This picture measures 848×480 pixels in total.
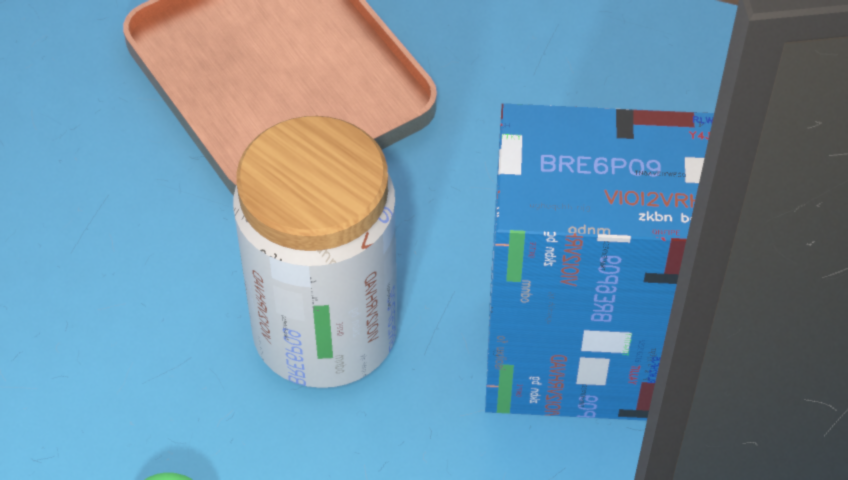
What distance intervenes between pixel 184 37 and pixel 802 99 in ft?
2.033

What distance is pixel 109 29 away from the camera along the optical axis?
0.965 m

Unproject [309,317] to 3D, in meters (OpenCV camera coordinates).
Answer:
(-0.052, 0.035, 0.774)

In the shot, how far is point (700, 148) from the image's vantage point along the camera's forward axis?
72.6cm

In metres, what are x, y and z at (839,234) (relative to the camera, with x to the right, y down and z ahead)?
(0.104, -0.001, 0.430)

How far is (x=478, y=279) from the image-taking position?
2.849 ft

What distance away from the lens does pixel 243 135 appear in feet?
3.011

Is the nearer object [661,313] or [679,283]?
[679,283]

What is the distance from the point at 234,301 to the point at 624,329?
0.211 meters

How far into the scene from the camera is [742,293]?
447mm

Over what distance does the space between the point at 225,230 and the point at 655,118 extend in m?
0.255

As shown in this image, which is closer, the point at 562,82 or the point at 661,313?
the point at 661,313

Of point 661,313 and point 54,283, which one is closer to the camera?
point 661,313

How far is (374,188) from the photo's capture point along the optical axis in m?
0.740

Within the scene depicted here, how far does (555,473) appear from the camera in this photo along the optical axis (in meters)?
0.805

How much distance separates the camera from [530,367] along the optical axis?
78.7 cm

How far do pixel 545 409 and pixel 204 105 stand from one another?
25.9 centimetres
